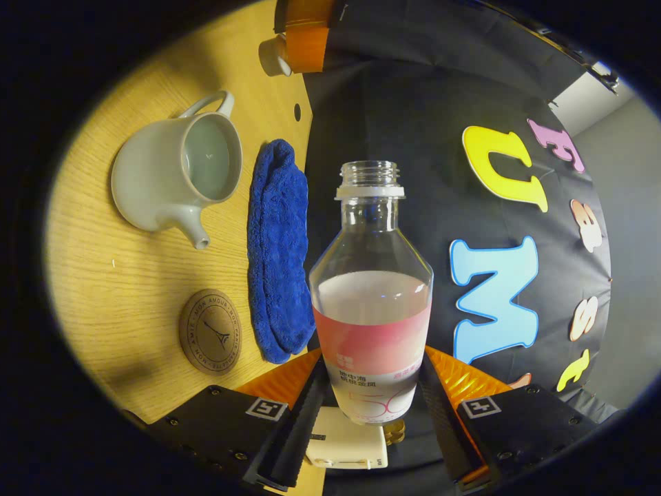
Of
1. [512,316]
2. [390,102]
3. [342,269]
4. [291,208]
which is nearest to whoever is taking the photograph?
[342,269]

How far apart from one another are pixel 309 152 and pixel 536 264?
2.427 feet

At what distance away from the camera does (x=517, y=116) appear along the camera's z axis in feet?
1.409

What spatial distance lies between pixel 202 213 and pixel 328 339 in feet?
0.577

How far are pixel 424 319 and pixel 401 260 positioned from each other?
3.3 centimetres

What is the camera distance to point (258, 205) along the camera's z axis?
28.1 cm

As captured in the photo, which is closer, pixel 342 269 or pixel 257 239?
pixel 342 269

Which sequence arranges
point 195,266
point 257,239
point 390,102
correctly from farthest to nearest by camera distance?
point 390,102 → point 257,239 → point 195,266

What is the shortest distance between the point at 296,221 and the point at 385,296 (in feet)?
0.917

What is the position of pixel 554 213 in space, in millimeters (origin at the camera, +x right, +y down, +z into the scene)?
(730, -145, 437)

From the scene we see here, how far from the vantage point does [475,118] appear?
18.72 inches

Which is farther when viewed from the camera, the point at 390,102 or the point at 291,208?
the point at 390,102

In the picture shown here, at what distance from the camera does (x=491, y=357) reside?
1.277 feet

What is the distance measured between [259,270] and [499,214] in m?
0.584

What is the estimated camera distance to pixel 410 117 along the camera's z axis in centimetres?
49.8

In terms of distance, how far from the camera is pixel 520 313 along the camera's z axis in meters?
0.402

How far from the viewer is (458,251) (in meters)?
0.457

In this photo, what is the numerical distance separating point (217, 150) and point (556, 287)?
83.9 centimetres

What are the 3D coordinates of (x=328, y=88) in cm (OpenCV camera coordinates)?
(-3.6, -52.1, 48.1)

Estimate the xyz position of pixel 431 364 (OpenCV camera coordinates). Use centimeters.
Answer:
(5.2, 7.3, 9.6)

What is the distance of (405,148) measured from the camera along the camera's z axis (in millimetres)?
525

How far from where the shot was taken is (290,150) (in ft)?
1.062

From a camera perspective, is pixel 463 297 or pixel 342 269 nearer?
pixel 342 269
